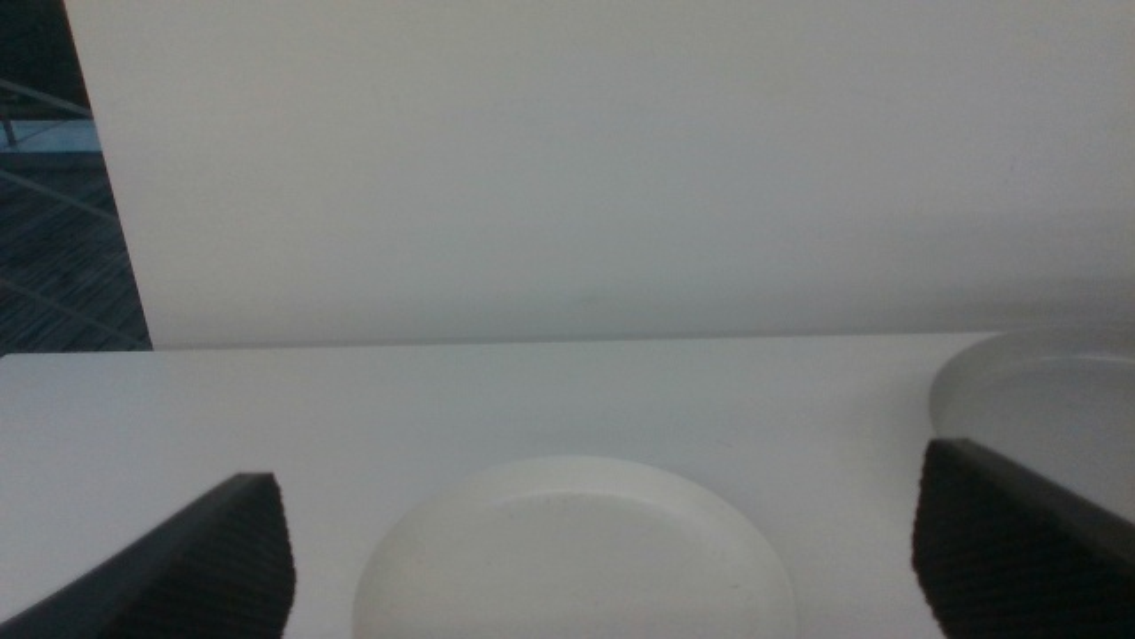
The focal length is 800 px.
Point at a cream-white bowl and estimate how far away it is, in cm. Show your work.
Location: (577, 551)
Edges: (378, 547), (772, 547)
Size in the image = 772 - 378 = 394 px
True size ≈ 19.2 cm
Depth = focal length * true size / size in the image = 800 * 19.2 / 394 = 39.0 cm
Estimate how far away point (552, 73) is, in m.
0.568
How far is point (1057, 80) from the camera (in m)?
0.596
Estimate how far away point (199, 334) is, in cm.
64.1
